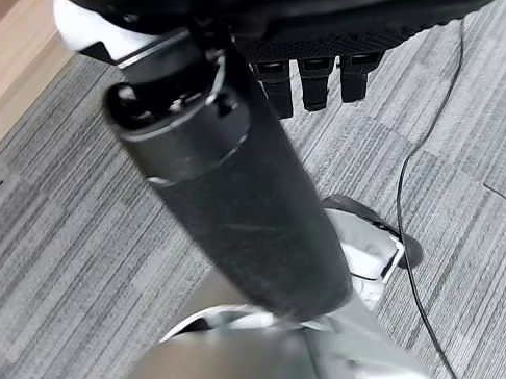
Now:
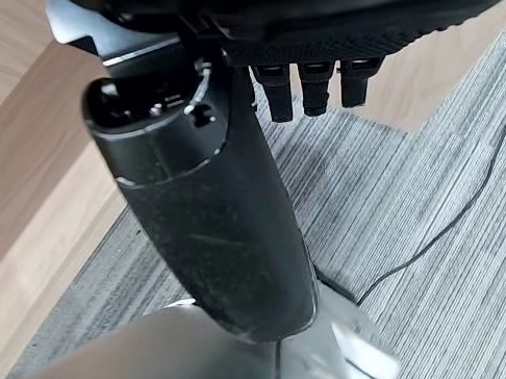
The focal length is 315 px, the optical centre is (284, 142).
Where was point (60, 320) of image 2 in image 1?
out of view
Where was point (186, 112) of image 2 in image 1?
moved
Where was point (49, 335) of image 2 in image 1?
out of view
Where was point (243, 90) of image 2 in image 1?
on the gripper
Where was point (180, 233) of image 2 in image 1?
on the gripper
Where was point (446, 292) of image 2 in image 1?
hidden
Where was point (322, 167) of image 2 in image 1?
hidden
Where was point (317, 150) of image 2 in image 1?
hidden
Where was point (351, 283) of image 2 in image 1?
hidden
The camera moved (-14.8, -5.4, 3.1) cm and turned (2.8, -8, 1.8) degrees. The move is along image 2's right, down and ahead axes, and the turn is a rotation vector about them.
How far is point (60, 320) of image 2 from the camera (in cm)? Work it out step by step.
In image 1: out of view, so can't triangulate
Depth ~ 59.9 cm
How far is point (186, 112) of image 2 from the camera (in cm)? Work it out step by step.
In image 1: it moved, so can't triangulate
Depth ~ 5.8 cm
